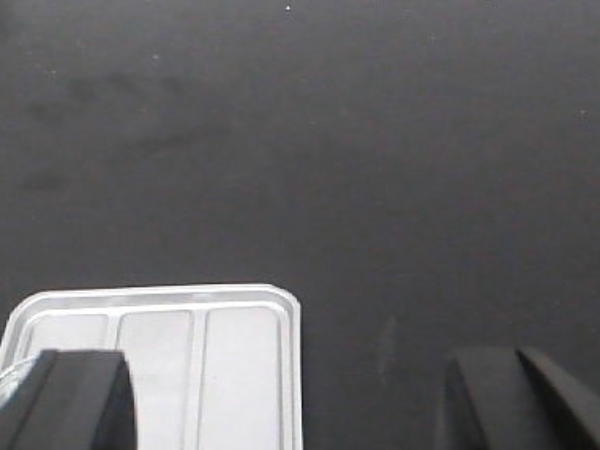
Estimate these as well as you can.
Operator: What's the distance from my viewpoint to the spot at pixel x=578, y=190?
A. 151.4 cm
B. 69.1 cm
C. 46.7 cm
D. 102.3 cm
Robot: C
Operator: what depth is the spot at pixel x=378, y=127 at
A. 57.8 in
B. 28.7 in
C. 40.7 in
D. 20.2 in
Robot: D
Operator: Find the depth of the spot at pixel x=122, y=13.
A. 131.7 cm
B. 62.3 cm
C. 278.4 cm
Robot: B
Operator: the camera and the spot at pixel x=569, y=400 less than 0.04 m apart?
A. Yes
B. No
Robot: B
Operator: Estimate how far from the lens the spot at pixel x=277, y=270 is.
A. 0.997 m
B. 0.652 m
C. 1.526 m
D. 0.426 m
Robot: D
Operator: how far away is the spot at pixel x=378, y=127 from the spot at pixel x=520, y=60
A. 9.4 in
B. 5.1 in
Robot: B
